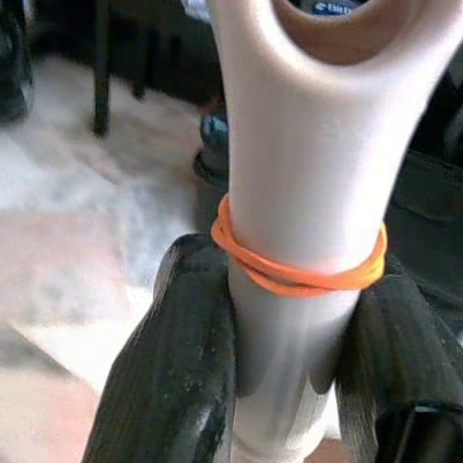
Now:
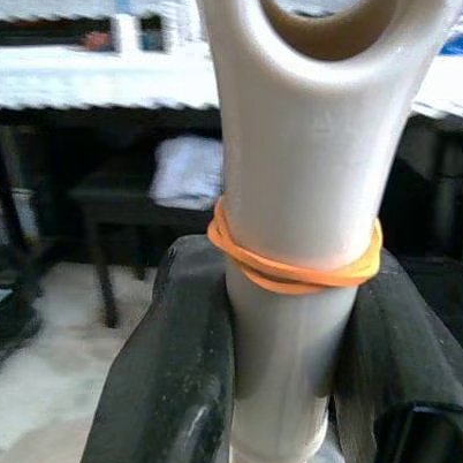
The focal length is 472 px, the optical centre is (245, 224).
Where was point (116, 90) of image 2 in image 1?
out of view
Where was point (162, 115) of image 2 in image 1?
out of view
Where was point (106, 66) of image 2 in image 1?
out of view
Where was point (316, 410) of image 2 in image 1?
on the gripper
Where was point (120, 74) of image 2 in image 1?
out of view
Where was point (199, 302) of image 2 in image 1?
on the gripper
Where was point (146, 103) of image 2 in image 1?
out of view
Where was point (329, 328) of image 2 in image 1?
on the gripper
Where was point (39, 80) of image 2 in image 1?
out of view
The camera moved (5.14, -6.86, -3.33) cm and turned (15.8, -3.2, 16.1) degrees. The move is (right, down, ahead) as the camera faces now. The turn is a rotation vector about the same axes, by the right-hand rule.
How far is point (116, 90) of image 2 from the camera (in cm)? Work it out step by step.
Match in image 1: out of view, so can't triangulate
Depth by eye ~ 109.0 cm
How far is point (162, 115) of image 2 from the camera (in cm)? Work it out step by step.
Match in image 1: out of view, so can't triangulate
Depth by eye ~ 110.3 cm
